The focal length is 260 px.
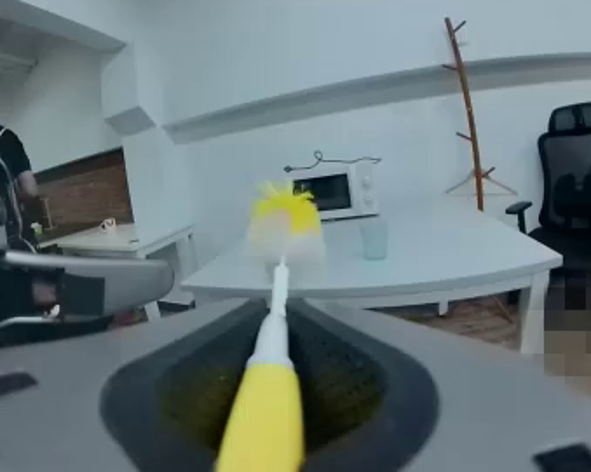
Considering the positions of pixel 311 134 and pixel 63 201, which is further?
pixel 63 201

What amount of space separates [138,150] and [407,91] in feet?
6.253

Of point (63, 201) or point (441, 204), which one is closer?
point (441, 204)

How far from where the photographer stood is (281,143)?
1614mm

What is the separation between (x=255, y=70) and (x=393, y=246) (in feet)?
4.287

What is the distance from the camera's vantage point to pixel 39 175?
231.0 cm

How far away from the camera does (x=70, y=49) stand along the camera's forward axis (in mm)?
1695

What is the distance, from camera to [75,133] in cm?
191.8

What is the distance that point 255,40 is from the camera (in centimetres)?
132.5

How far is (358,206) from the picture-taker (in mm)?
1155

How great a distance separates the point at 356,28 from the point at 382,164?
825 mm

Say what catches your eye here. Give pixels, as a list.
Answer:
- brush [262, 424]

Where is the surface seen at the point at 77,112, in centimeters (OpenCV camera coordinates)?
(-210.4, -108.0, 185.4)

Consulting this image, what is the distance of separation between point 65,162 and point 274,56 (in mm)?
2368

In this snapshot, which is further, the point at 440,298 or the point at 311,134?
the point at 311,134

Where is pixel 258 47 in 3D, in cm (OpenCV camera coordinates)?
(-21.4, -114.4, 133.6)

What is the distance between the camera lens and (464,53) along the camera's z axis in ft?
3.628

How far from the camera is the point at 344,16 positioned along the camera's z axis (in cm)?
118.1
